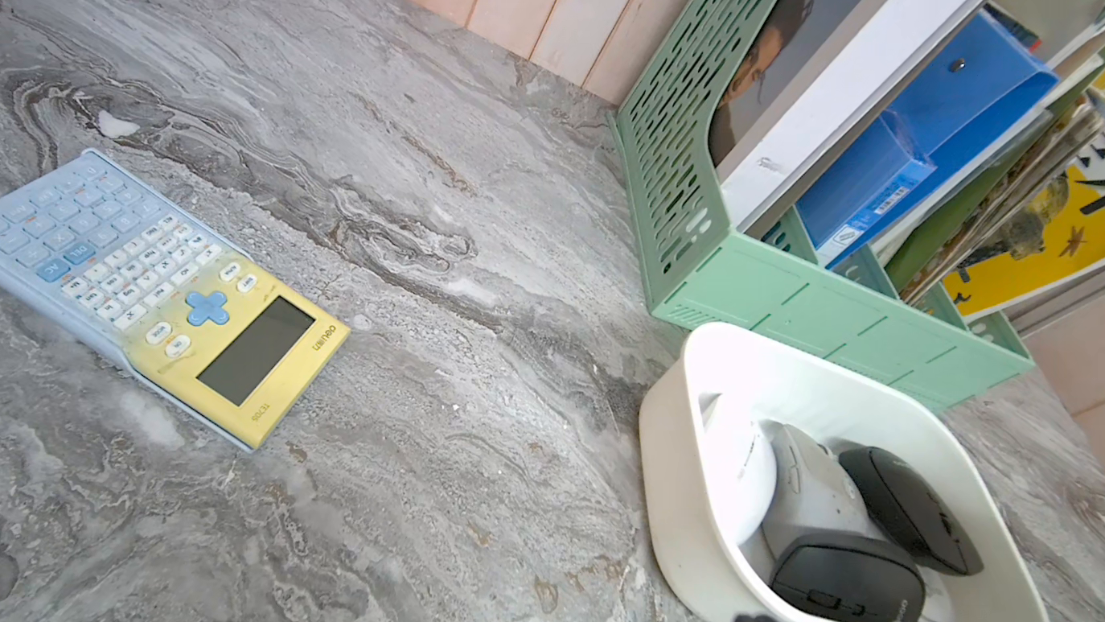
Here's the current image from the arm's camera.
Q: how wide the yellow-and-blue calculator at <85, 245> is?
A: 79 millimetres
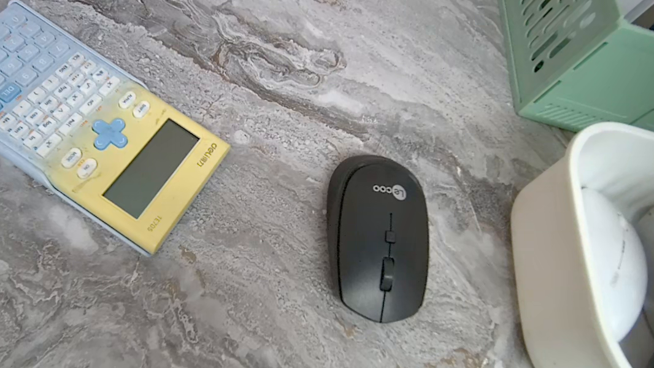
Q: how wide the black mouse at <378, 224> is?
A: 58 millimetres
